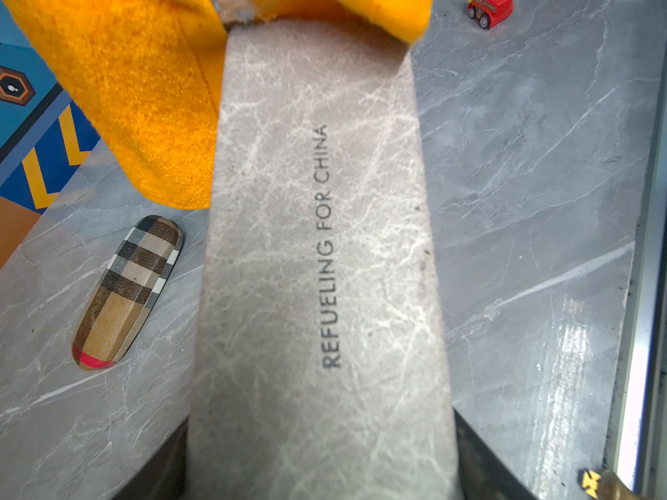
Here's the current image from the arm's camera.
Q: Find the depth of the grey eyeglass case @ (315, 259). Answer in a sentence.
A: From the look of it, the grey eyeglass case @ (315, 259) is 0.074m from the camera.
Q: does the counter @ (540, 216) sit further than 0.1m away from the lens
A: Yes
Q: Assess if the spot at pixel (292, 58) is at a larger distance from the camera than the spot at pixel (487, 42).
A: No
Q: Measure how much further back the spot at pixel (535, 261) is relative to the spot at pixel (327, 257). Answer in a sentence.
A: Measured from the camera, the spot at pixel (535, 261) sits behind the spot at pixel (327, 257) by 0.158m.
